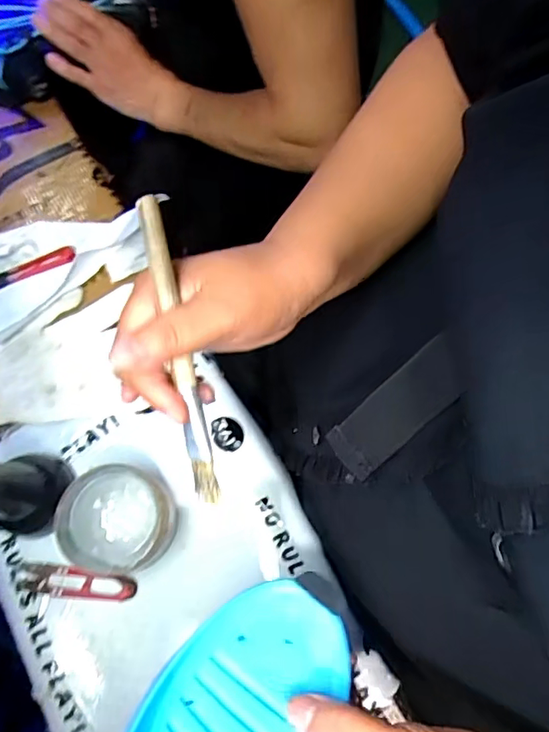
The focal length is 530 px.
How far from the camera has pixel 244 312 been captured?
255mm

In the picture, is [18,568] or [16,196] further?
[16,196]

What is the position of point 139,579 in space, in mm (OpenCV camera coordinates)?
(-113, 178, 438)

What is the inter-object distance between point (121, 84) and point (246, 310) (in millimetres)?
517

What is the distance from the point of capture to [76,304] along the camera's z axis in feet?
1.721

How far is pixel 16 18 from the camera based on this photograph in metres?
0.583

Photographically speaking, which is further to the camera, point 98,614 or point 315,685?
point 98,614

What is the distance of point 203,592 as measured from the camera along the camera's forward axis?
0.436 m

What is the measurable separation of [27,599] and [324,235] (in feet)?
1.242

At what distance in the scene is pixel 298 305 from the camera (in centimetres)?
28.0

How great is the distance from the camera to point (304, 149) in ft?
1.796

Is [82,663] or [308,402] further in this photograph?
[82,663]

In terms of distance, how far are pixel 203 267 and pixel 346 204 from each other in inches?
3.81

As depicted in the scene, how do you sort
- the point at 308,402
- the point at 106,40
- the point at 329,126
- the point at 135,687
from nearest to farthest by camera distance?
the point at 308,402 → the point at 135,687 → the point at 329,126 → the point at 106,40

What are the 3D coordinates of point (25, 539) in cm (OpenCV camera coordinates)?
(-21.3, 14.8, 44.9)

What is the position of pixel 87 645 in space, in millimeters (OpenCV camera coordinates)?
(-149, 223, 419)

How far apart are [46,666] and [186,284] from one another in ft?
1.126

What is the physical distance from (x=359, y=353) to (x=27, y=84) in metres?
0.522

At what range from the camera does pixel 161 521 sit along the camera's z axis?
40.6cm

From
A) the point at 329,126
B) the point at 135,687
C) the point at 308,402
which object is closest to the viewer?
the point at 308,402

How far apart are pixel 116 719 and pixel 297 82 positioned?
1.845 feet

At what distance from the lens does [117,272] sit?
539 mm

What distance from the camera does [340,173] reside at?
12.43 inches
